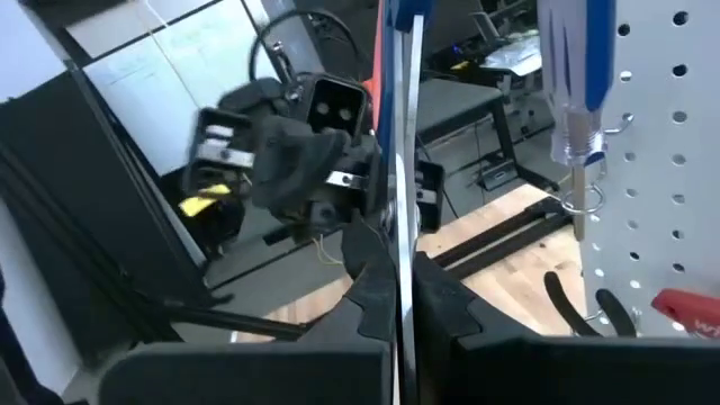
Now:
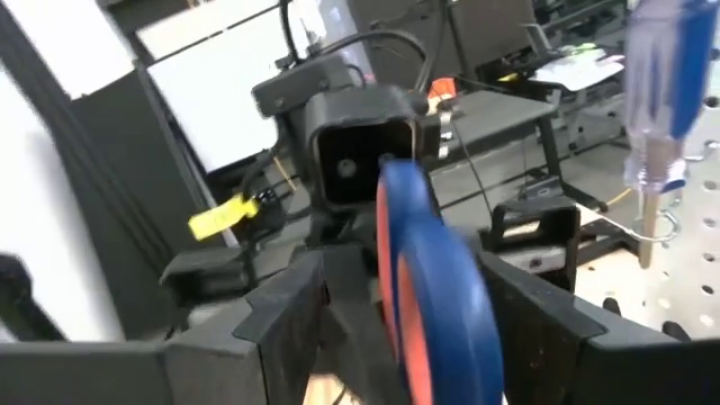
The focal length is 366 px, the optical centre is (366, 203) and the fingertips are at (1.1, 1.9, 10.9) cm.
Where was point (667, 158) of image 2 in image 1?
[587, 131]
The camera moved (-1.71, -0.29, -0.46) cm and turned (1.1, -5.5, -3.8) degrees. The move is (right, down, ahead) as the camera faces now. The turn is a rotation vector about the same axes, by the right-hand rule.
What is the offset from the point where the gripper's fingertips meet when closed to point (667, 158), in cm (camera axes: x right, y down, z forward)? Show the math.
In image 1: (587, 131)
Lens distortion: small, but the parallax is too slight for a reliable depth
Depth ~ 17.6 cm
Right of the camera ~ 14.7 cm
Down from the camera ~ -2.2 cm
From the fingertips = (right, down, depth) - fingertips = (14.7, -2.2, 17.6) - (1.1, 1.9, 10.9) = (13.6, -4.1, 6.7) cm
Would closing now pinch that exact spot? no
